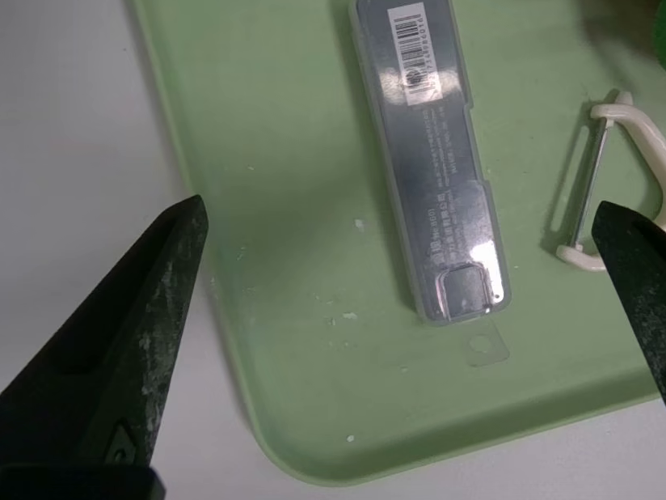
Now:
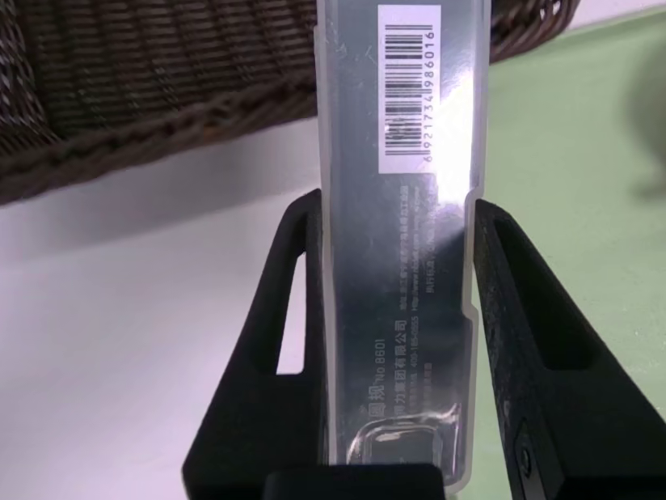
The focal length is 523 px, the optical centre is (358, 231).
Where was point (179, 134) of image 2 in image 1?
out of view
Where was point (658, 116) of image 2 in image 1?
out of view
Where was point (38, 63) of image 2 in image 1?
out of view
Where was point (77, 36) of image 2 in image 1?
out of view
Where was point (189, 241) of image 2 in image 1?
out of view
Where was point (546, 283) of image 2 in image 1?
on the gripper
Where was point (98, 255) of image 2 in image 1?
out of view
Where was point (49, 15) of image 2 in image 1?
out of view
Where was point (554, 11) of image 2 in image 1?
out of view
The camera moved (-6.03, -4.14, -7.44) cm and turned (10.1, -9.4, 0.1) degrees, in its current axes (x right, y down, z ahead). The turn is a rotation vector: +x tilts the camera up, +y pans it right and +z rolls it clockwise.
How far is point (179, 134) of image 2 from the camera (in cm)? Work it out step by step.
Match in image 1: out of view, so can't triangulate
Depth ≈ 19.0 cm
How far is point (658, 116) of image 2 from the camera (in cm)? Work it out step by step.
Match in image 1: out of view, so can't triangulate
Depth ≈ 27.6 cm
